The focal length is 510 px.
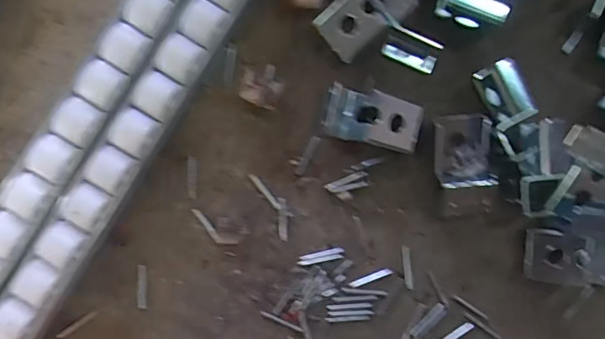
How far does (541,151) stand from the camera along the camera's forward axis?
0.431 m

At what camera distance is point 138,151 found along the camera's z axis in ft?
1.355

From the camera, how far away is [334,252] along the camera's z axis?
45.0 centimetres

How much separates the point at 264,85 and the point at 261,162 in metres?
0.068

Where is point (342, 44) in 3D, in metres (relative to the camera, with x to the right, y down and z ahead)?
(0.034, -0.107, 0.437)

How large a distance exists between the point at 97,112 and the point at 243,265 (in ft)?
0.582

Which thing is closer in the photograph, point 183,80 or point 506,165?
point 183,80

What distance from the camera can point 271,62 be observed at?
456 millimetres

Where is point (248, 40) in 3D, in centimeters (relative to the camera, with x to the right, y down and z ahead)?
(-4.8, -11.5, 45.2)

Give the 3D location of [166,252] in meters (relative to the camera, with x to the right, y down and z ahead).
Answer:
(-0.119, 0.073, 0.443)

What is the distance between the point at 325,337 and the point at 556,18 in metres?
0.359

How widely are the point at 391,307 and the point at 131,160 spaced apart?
25.7 centimetres

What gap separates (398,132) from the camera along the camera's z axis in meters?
0.432

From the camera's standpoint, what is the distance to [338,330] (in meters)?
0.448

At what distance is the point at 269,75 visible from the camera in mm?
435

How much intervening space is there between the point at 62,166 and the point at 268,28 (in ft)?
0.685

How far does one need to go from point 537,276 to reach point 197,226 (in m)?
0.301

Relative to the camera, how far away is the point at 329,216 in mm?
453

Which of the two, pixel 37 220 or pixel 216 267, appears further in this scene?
pixel 216 267

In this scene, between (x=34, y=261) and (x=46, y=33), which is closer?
(x=34, y=261)

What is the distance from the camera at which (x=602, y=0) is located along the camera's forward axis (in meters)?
0.429
